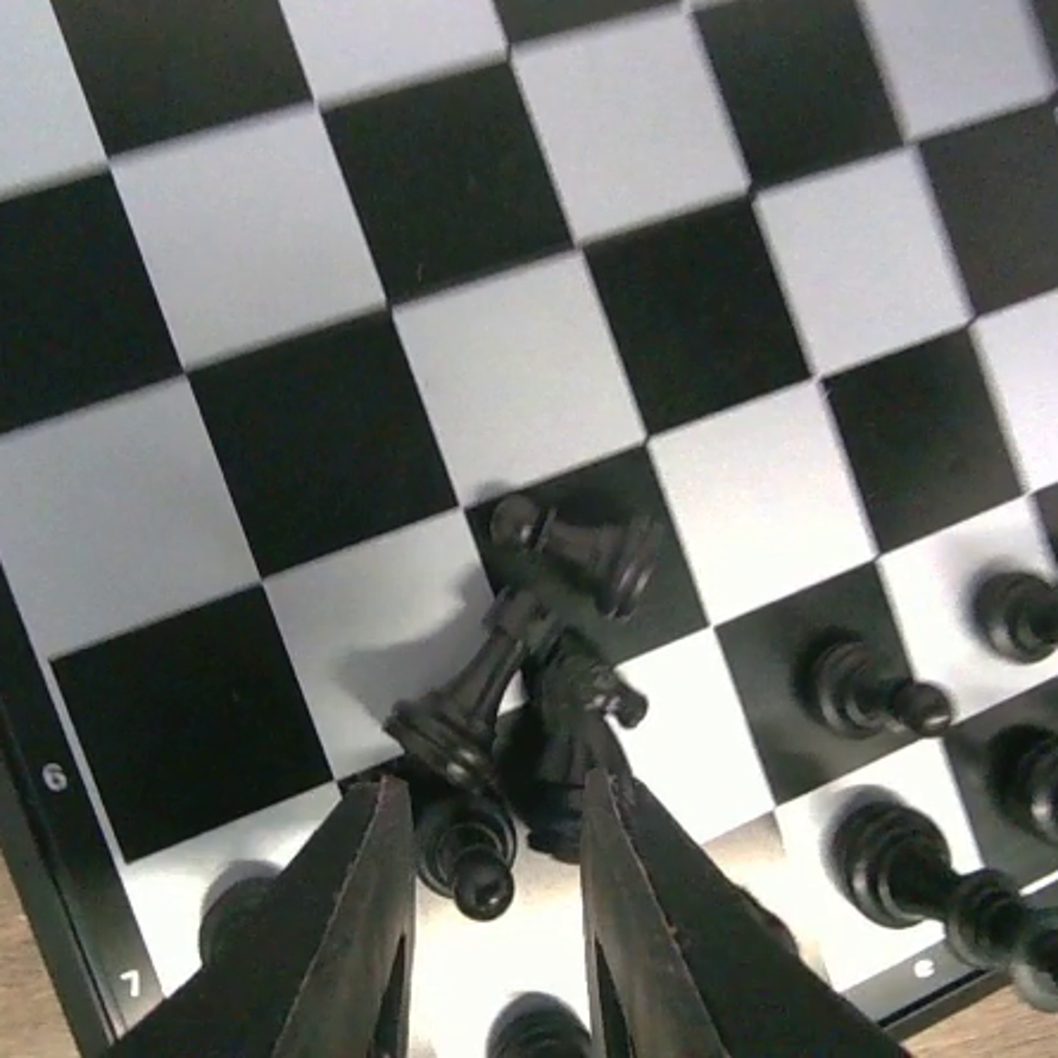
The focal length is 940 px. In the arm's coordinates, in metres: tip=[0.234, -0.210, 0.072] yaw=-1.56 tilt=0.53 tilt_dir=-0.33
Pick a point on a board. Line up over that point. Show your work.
Board: at (224, 250)
Where the gripper would land: (456, 767)
Offset right in the picture ≈ -0.031 m
Offset up in the picture ≈ 0.073 m
Picture right, in the arm's axes = (cos(yaw), sin(yaw)) = (cos(-1.56), sin(-1.56)) = (0.011, -1.000)
Picture up, in the arm's axes = (-sin(yaw), cos(yaw)) = (1.000, 0.011)
Move = offset right * picture right + offset up * picture up = -0.031 * (0.011, -1.000) + 0.073 * (1.000, 0.011) = (0.073, 0.032) m
New position = tip + move = (0.234, -0.210) + (0.073, 0.032) = (0.307, -0.178) m
Length of the move = sqrt(0.073^2 + 0.032^2) = 0.080 m
Lined up before moving (within 0.02 m)? 0.080 >= 0.02, so no
